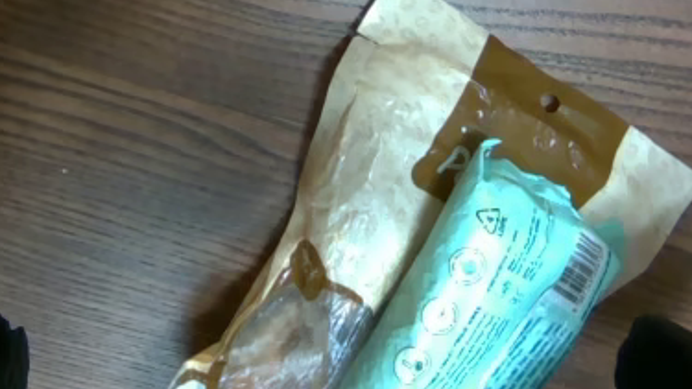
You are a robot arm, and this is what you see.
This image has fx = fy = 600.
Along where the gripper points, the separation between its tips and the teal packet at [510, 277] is 8.8 cm.
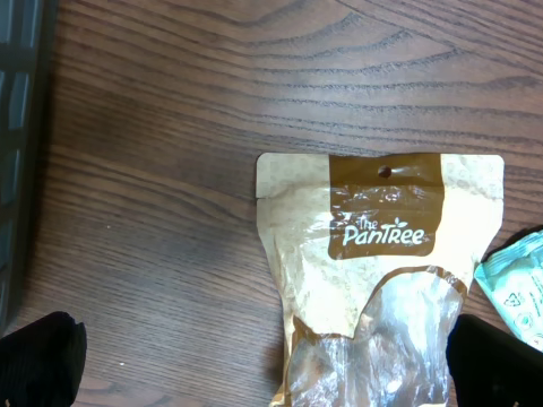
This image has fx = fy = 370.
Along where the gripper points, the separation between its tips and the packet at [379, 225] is 11.9 cm.
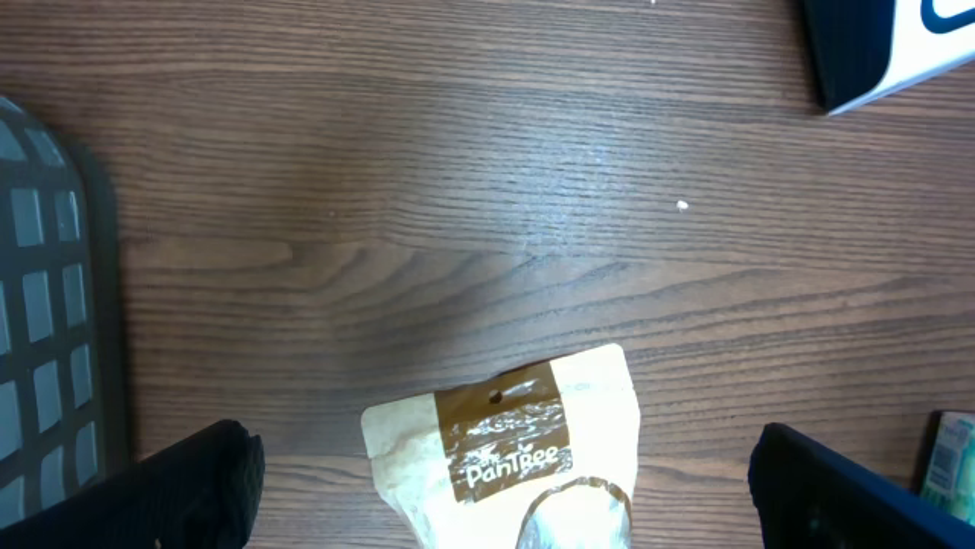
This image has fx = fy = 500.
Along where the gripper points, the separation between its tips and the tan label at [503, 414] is 14.2 cm.
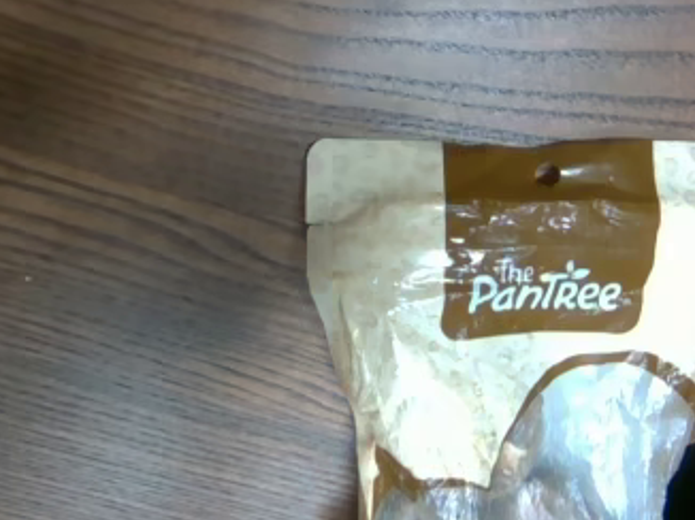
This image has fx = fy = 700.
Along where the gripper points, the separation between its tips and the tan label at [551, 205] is 12.7 cm.
